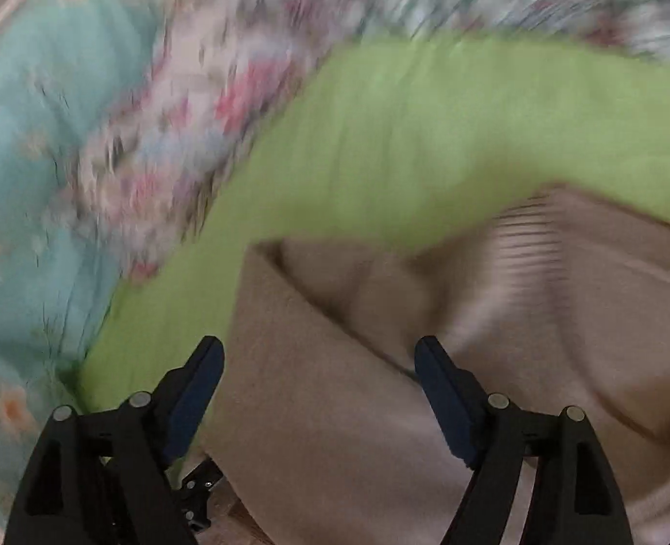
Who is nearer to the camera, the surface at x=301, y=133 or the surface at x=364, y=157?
The surface at x=364, y=157.

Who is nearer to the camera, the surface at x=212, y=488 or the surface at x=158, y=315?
The surface at x=212, y=488.

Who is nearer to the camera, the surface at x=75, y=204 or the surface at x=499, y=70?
The surface at x=499, y=70.

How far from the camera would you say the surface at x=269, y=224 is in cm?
25.7 cm.

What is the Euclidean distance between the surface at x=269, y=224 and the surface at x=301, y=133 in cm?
9.5 cm.

